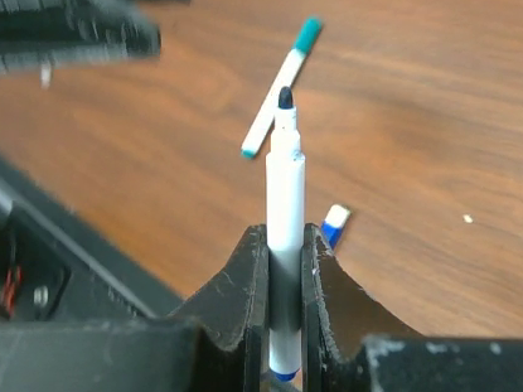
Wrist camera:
So how long's the white pen at column 285, row 158, in centimeters?
Answer: The longest side of the white pen at column 285, row 158 is approximately 7.5 cm.
